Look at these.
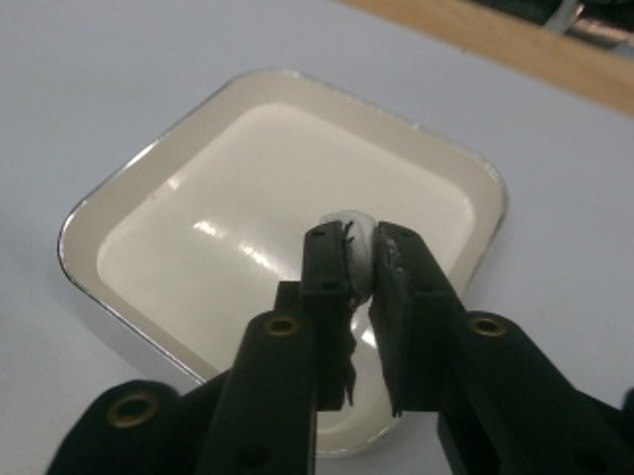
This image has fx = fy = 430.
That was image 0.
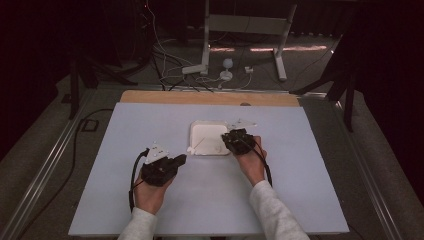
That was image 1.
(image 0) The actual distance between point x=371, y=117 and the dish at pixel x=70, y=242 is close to 14.8 centimetres.
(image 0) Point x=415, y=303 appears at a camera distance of 7.5 centimetres.
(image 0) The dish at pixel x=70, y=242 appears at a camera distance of 17.1 centimetres.
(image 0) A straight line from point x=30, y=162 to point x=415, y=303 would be 21.7 centimetres long.
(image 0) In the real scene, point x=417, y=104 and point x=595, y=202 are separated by 10.6 centimetres, point to point.
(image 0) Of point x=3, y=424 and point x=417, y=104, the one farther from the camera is point x=417, y=104.
